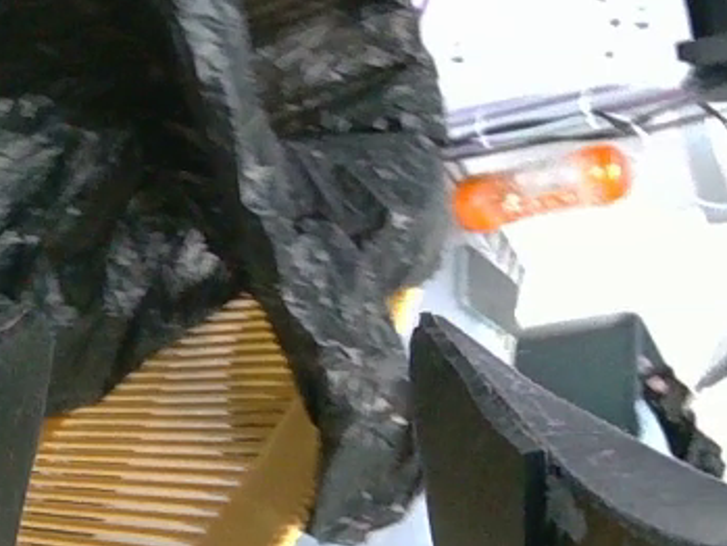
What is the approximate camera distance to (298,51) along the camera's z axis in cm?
29.1

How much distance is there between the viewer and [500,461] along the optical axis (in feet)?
0.314

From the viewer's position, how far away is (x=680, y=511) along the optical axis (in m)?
0.074

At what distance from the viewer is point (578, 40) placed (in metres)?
0.530

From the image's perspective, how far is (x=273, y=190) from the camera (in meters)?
0.163

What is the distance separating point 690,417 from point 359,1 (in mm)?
1231

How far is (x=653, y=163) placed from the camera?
3.104ft

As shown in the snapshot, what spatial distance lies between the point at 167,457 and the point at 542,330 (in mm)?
1294

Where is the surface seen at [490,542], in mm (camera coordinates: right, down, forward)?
(13, 29, 100)

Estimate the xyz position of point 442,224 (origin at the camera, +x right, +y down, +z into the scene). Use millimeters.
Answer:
(23, -15, 283)

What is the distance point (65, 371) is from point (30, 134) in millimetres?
68

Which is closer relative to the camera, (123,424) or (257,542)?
(257,542)

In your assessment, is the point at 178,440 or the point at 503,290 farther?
the point at 503,290

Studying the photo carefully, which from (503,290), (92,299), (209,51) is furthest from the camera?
(503,290)

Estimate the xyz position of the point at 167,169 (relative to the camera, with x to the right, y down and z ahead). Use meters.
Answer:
(-0.056, -0.029, 0.250)

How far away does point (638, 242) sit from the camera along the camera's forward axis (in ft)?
4.169

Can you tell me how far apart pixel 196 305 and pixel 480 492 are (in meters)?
0.172

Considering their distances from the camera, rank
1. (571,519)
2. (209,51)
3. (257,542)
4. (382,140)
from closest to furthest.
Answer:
(571,519), (209,51), (257,542), (382,140)

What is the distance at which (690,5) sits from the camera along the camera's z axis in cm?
52.6

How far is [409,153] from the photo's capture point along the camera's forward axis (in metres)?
0.276

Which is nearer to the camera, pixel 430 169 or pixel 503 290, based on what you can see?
pixel 430 169

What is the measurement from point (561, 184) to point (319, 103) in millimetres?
725

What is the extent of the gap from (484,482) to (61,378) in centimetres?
18.0
